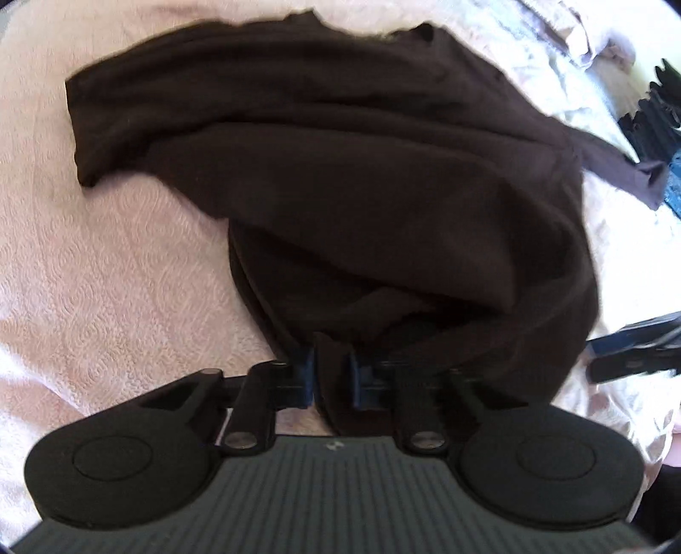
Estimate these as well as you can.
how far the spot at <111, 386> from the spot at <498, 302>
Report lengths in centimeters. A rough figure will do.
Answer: Roughly 23 cm.
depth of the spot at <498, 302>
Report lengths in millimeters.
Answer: 168 mm.
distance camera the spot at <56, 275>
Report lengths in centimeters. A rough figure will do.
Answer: Approximately 14 cm.
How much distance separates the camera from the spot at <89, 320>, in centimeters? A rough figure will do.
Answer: Somewhere near 15 cm.
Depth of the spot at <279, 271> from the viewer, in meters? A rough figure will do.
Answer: It's roughly 0.18 m from the lens.
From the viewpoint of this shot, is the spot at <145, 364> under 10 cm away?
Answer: nope
